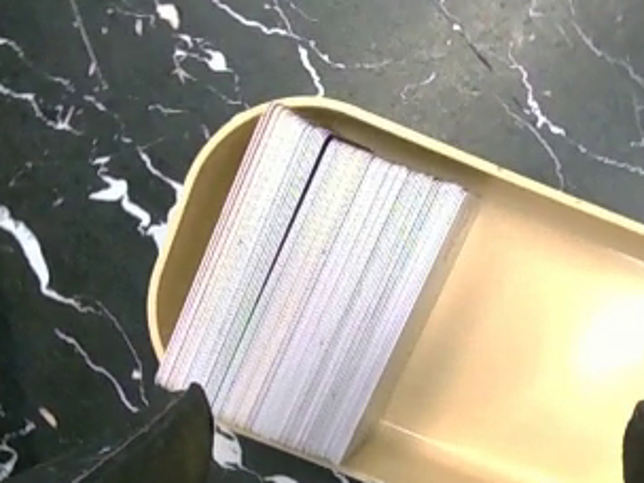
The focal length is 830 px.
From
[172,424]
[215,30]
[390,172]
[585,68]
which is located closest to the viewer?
[172,424]

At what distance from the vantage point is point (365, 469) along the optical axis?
0.24 m

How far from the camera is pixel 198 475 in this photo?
0.14 metres

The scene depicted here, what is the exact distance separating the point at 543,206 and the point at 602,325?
0.146 feet

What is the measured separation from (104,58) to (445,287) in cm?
13.7

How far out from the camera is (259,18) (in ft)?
0.93

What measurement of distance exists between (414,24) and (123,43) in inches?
3.82

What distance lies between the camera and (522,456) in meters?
0.28

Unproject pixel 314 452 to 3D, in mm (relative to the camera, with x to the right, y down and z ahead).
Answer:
(-2, 59, 229)

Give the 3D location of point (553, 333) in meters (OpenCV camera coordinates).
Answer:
(0.077, 0.031, 0.270)

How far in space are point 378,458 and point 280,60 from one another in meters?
0.13

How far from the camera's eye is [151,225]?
0.29m

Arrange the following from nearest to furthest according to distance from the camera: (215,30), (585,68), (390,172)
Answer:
(390,172) < (585,68) < (215,30)

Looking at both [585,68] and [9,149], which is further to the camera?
[9,149]

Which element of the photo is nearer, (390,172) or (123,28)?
(390,172)

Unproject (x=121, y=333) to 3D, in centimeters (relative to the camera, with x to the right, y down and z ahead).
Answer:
(-6.9, 3.3, 29.9)

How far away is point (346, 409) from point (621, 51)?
14.5 cm

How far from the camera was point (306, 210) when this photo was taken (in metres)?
0.22

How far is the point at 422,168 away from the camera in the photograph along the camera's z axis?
0.835 feet

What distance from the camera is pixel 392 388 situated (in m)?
0.27

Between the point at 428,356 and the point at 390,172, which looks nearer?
the point at 390,172

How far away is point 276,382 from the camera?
0.750 ft

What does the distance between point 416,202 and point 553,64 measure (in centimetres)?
8.4
